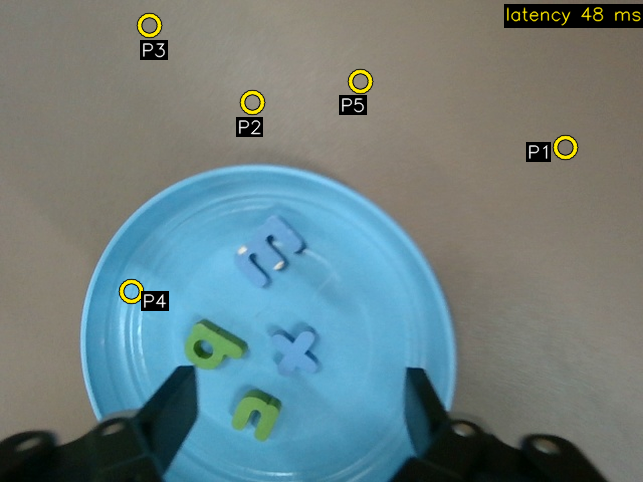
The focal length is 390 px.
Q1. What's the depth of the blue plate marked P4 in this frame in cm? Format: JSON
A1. {"value_cm": 21.9}

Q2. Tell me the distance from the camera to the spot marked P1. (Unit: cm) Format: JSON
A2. {"value_cm": 20.1}

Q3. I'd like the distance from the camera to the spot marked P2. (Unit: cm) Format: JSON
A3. {"value_cm": 21.7}

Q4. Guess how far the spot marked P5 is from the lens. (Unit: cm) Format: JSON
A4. {"value_cm": 20.9}

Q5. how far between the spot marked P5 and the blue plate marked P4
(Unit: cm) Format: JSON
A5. {"value_cm": 17.3}

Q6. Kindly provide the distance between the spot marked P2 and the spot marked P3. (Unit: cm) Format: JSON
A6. {"value_cm": 7.5}

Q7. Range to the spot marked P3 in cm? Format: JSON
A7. {"value_cm": 21.9}

